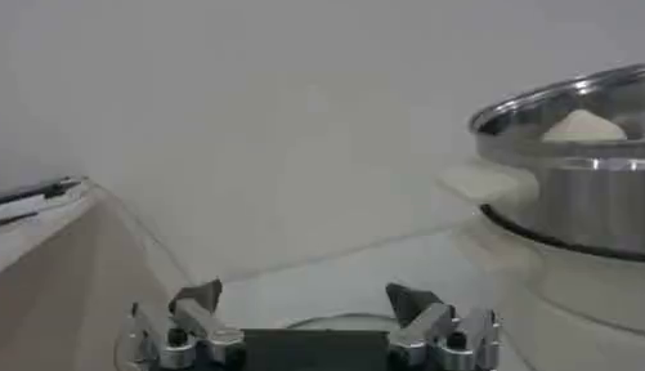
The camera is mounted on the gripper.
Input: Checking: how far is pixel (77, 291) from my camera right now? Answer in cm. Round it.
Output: Its depth is about 72 cm.
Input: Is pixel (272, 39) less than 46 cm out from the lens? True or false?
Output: false
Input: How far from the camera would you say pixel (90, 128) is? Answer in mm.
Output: Maybe 643 mm.
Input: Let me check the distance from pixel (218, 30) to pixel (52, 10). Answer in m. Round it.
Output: approx 0.25 m
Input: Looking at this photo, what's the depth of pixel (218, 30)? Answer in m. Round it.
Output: About 0.61 m from the camera.
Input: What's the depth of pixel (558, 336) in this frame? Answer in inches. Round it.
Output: The camera is 14 in from pixel (558, 336).
